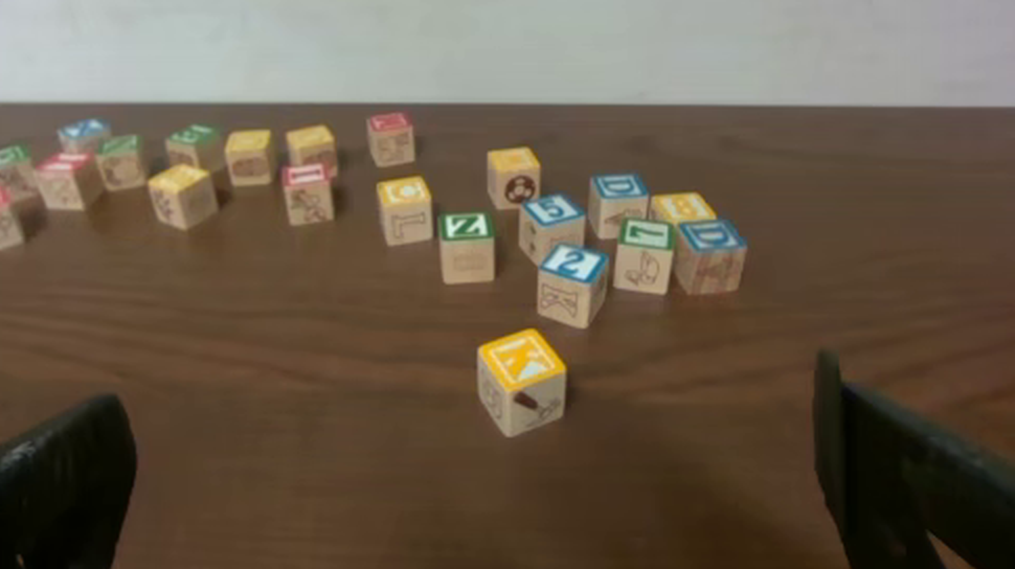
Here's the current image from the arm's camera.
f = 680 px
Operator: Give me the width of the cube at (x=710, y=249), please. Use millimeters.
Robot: 35
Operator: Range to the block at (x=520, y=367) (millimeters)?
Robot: 295
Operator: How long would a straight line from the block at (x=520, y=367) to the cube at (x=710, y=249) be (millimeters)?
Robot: 138
